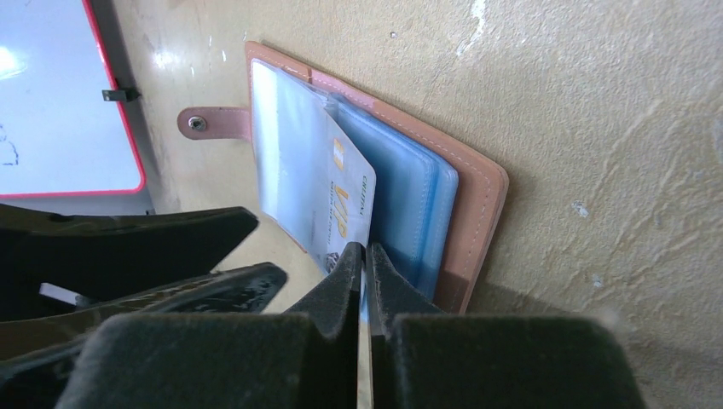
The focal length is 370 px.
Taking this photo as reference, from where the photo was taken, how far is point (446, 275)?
128mm

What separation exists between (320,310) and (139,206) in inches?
25.68

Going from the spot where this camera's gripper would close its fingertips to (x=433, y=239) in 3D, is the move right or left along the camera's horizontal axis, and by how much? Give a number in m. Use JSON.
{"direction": "right", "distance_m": 0.023}

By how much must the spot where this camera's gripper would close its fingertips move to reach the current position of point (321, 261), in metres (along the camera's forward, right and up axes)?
(0.042, -0.023, -0.011)

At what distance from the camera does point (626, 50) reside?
7.6cm

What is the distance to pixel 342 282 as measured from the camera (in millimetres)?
98

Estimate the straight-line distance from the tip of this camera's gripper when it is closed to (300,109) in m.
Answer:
0.067

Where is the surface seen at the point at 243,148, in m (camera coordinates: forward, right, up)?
(0.252, -0.085, 0.042)

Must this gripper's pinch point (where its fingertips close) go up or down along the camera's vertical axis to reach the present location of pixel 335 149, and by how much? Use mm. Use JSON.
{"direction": "up", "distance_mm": 39}

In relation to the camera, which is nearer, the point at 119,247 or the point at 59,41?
the point at 119,247

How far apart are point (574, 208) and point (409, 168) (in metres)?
0.049

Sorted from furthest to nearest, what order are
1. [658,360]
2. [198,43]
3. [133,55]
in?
[133,55]
[198,43]
[658,360]

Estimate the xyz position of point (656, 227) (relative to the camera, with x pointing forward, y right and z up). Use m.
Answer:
(0.081, 0.064, -0.004)

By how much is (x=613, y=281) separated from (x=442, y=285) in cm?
5.4

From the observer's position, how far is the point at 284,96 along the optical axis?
0.170 metres

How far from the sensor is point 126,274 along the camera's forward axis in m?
0.169

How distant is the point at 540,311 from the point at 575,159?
0.047 m

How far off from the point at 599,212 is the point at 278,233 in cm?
19.7

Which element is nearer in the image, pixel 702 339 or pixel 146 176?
pixel 702 339

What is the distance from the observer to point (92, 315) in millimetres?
119

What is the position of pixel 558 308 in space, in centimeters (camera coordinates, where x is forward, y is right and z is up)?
(10.5, 5.4, -2.8)

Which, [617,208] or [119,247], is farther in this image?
[119,247]

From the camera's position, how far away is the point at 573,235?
0.313ft

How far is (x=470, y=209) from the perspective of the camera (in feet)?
0.368

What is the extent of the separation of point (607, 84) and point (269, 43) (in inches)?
6.14

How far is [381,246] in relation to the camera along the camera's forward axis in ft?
0.443

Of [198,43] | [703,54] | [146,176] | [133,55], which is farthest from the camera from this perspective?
[146,176]
